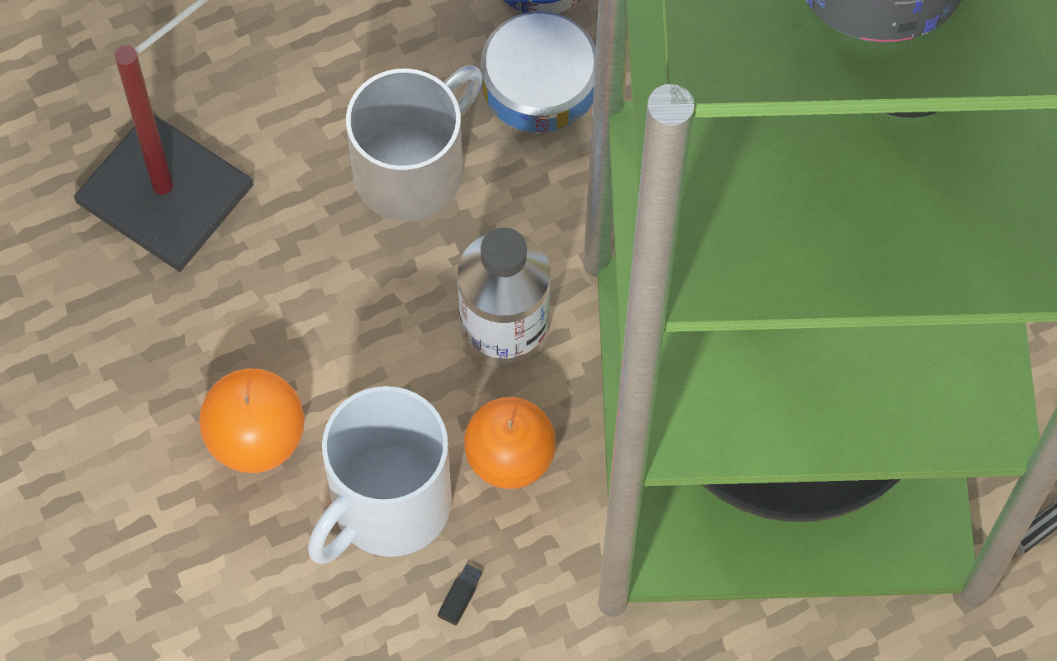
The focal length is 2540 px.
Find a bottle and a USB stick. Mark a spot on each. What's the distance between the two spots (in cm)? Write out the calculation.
Bottle: pixel (504, 297), depth ≈ 166.7 cm
USB stick: pixel (460, 595), depth ≈ 168.0 cm
Gap across the image ≈ 19.9 cm
Depth gap = 168.0 - 166.7 = 1.3 cm
Total distance = sqrt(gap across the image^2 + depth gap^2) = sqrt(19.9^2 + 1.3^2) = 19.9 cm
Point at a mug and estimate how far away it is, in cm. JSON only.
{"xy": [384, 464], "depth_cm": 172.1}
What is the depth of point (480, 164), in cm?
181.7
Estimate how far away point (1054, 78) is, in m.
1.060
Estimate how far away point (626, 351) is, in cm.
128.4
